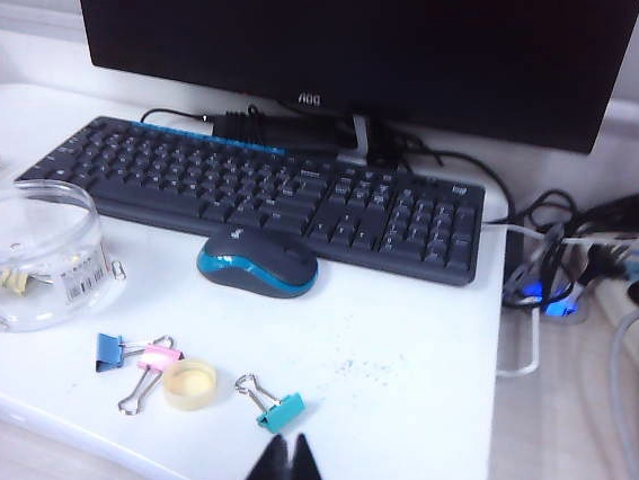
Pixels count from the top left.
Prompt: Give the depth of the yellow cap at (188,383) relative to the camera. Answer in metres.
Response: 0.328 metres.

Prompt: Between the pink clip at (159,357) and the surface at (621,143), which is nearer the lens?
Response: The pink clip at (159,357) is closer.

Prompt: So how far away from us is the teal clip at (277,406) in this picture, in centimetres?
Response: Estimated at 30.5 centimetres.

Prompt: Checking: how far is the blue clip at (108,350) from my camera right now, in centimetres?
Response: 34.5 centimetres or so.

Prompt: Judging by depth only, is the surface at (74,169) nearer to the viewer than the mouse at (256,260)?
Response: no

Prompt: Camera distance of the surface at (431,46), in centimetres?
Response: I'd estimate 45.6 centimetres.

